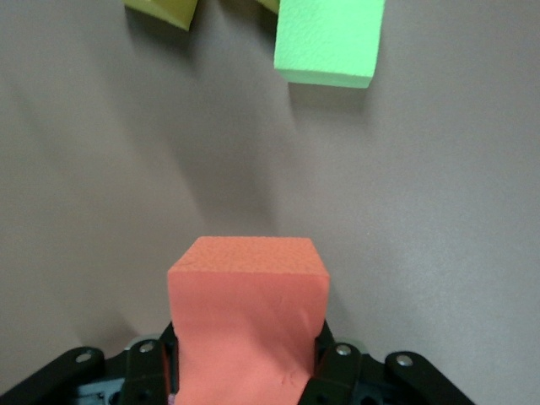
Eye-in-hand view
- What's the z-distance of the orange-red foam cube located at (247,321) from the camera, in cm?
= 12.2
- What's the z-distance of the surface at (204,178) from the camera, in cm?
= 28.3
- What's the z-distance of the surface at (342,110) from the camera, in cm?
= 25.1
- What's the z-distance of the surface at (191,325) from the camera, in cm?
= 12.2
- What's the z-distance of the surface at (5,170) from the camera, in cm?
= 31.6
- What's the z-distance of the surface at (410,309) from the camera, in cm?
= 27.6
